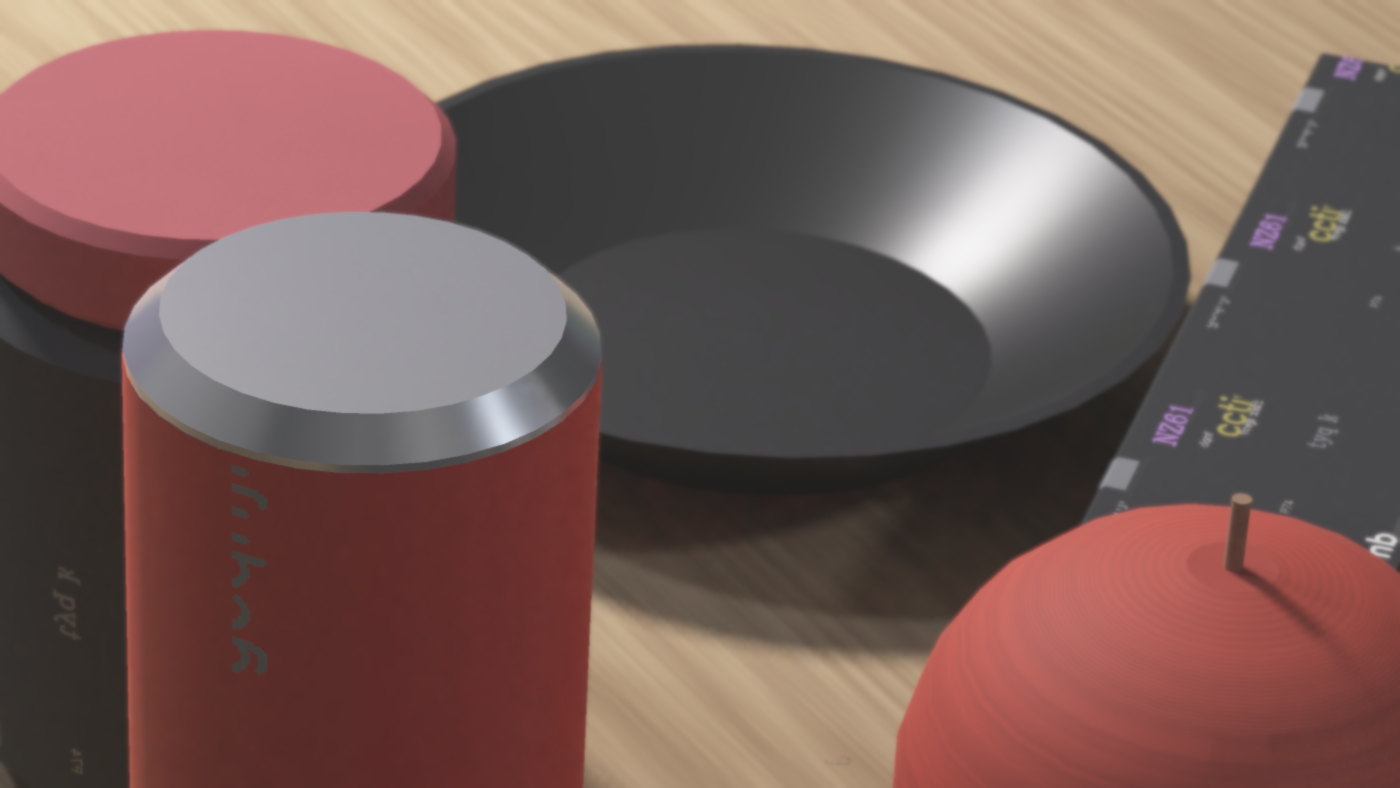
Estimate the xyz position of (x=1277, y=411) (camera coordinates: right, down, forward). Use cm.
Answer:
(8.7, 0.3, 69.0)

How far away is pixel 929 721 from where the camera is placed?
58.3 cm

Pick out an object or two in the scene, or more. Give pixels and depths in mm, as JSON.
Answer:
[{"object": "plate", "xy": [818, 255], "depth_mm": 790}]

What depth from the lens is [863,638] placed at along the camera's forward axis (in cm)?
69.5

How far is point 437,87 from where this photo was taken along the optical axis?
2.778 ft

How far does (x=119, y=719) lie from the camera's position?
0.627m

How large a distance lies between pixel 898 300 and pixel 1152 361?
0.145ft

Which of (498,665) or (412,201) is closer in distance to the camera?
(498,665)

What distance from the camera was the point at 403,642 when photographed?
496mm

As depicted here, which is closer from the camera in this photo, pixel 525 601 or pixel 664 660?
pixel 525 601

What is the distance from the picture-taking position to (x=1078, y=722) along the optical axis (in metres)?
0.564

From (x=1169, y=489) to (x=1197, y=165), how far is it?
0.576 feet

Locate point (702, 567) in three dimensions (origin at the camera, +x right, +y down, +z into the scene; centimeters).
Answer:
(0.0, 2.7, 71.0)

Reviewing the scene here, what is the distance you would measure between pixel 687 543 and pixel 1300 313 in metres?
0.103

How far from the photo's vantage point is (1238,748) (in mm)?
558

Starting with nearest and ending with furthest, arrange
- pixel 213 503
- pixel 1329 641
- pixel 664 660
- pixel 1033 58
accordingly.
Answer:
pixel 213 503
pixel 1329 641
pixel 664 660
pixel 1033 58

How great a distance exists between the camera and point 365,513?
1.598ft

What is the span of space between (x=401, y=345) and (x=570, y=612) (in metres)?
0.038
